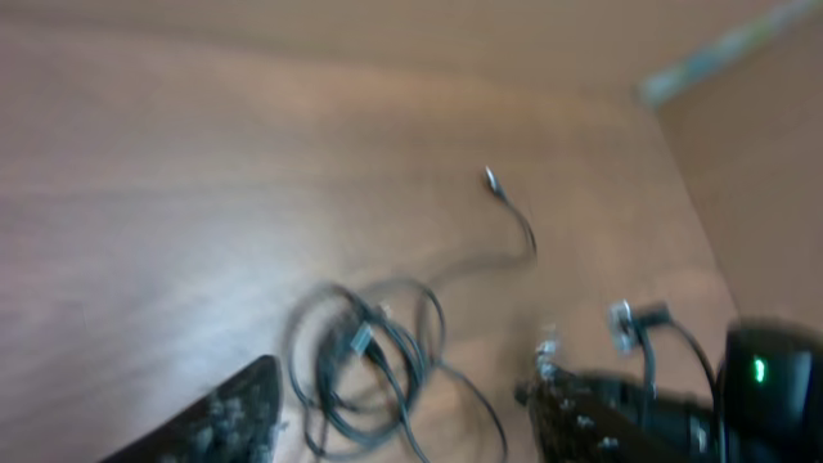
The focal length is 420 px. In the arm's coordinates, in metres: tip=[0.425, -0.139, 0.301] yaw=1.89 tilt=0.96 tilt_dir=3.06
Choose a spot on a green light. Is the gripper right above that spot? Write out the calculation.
Green light: pixel (759, 374)
Spot straight below the gripper: (226, 398)
Offset right in the image: about 0.315 m
Offset up in the image: about 0.017 m
Image right, in the arm's axes = (cos(yaw), sin(yaw)) = (cos(1.89), sin(1.89)) = (-0.314, 0.949)
Image up, in the arm's axes = (-sin(yaw), cos(yaw)) = (-0.949, -0.314)
Move = offset right * image right + offset up * image up = 0.315 * (-0.314, 0.949) + 0.017 * (-0.949, -0.314) = (-0.115, 0.294) m
Target = tip + move = (0.425, -0.139) + (-0.115, 0.294) = (0.310, 0.155) m
Length of the move = sqrt((-0.115)^2 + 0.294^2) = 0.316 m
Lined up (within 0.02 m)? 0.316 >= 0.02, so no
